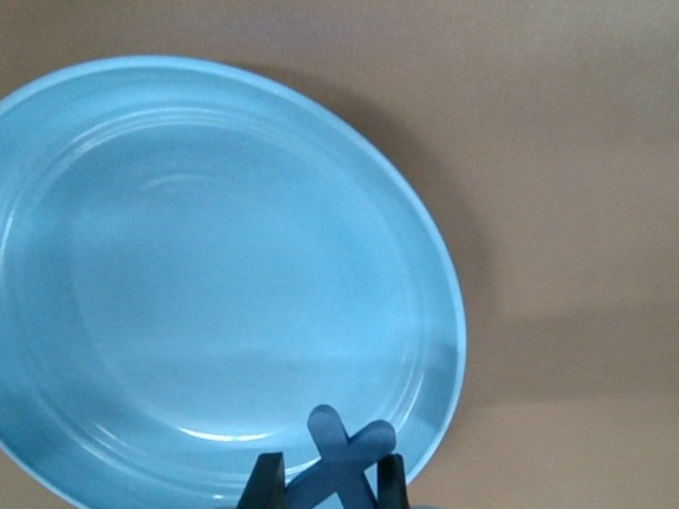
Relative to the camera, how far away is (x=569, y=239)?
0.631 feet

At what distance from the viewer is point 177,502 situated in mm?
237

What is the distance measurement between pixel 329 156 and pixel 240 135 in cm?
3.1

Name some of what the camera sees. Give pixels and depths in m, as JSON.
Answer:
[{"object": "blue letter", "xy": [338, 463], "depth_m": 0.147}, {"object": "blue plate", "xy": [182, 312], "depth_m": 0.214}]

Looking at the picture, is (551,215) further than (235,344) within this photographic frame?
No

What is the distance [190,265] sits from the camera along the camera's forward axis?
0.207 m

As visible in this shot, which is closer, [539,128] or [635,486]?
[539,128]

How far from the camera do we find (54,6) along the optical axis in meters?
0.188

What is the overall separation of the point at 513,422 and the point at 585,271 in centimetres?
7.2

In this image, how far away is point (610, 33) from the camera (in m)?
0.170

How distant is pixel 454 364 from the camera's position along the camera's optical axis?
18.4 centimetres

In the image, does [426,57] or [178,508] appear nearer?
[426,57]

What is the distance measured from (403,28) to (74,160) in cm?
12.2

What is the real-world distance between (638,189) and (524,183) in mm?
40

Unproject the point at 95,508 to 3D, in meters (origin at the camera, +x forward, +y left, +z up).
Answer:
(0.231, 0.106, -0.111)

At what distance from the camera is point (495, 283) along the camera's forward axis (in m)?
0.201

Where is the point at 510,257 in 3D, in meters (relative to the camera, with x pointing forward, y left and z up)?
(0.197, -0.063, -0.001)

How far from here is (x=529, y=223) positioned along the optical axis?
192 mm
